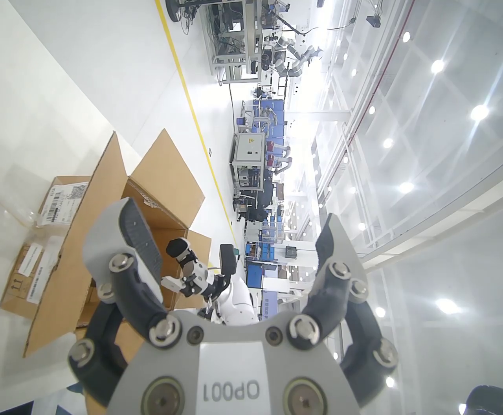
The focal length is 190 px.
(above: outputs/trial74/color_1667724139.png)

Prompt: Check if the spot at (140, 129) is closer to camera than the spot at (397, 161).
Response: Yes

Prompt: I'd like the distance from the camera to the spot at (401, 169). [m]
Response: 3.97

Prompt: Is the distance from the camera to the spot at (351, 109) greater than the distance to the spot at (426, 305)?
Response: Yes

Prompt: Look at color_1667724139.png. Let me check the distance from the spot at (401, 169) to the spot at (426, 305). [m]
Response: 2.78

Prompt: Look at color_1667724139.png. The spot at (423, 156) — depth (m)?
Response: 3.40

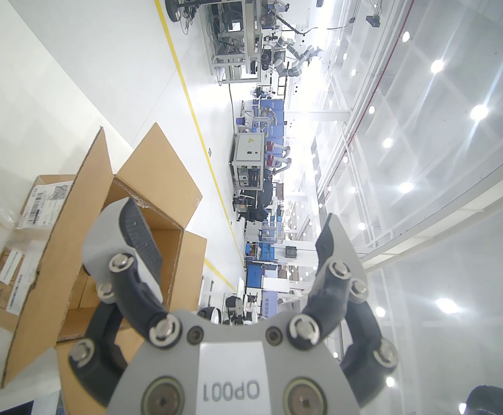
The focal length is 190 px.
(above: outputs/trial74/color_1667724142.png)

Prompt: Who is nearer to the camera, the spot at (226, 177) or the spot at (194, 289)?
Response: spot at (194, 289)

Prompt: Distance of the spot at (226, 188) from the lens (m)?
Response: 4.57

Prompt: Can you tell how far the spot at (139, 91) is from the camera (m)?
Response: 1.50

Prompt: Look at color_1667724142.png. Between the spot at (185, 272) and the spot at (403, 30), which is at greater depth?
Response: spot at (403, 30)

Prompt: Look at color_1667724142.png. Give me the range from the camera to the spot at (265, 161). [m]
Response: 5.36

